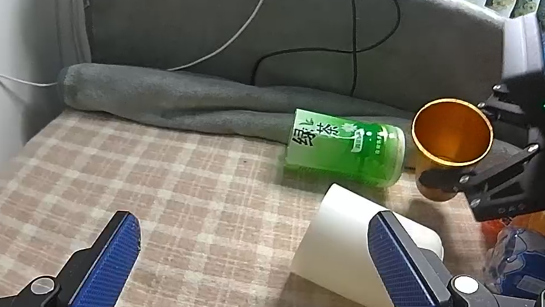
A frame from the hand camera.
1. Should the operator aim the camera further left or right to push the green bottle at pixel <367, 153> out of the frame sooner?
left
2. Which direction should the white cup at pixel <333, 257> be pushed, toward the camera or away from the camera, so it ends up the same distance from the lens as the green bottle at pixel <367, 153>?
away from the camera
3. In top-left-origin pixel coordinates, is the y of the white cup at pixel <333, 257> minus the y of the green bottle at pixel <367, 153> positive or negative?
positive
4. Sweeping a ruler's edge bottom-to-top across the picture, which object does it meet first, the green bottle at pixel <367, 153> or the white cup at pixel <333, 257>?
the white cup
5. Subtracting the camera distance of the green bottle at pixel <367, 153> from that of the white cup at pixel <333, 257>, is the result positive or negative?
negative
